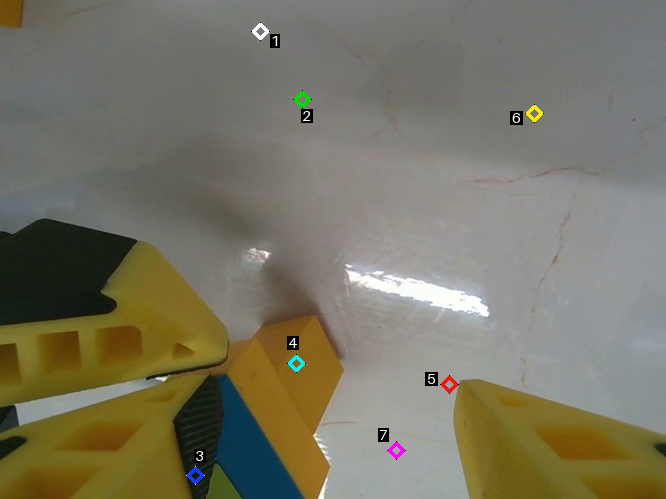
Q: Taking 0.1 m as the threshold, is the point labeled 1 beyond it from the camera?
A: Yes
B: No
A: A
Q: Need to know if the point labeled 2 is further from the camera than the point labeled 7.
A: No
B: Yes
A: A
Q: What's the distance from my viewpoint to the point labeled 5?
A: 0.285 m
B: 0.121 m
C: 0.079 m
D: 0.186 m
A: D
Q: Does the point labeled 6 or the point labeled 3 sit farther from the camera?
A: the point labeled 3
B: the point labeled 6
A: B
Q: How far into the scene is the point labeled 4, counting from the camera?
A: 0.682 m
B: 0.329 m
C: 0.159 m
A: C
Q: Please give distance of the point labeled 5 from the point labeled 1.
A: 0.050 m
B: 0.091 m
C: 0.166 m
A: C
